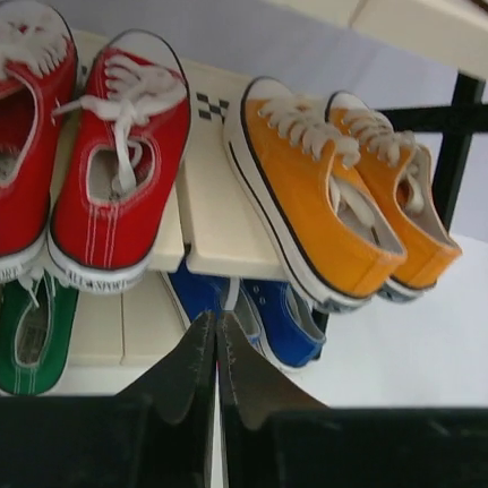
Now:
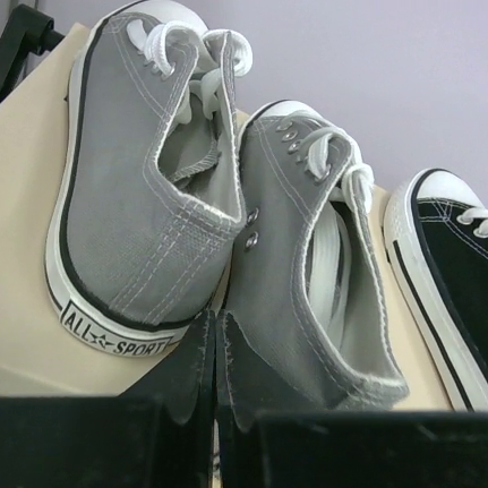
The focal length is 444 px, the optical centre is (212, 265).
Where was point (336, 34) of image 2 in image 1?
out of view
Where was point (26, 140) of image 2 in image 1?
out of view
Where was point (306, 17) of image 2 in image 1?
out of view
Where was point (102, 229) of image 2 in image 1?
out of view
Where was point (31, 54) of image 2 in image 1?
out of view
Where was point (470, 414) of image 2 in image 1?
on the gripper
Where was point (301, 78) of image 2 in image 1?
out of view
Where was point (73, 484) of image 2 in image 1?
on the gripper
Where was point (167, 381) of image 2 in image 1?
on the gripper
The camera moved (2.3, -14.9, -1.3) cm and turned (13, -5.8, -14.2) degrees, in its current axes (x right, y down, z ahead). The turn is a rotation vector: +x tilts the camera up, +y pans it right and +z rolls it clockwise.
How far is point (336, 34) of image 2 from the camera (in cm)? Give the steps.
In image 1: out of view, so can't triangulate
Estimated depth ≈ 39.5 cm
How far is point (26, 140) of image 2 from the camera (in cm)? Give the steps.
In image 1: out of view, so can't triangulate
Estimated depth ≈ 21.3 cm
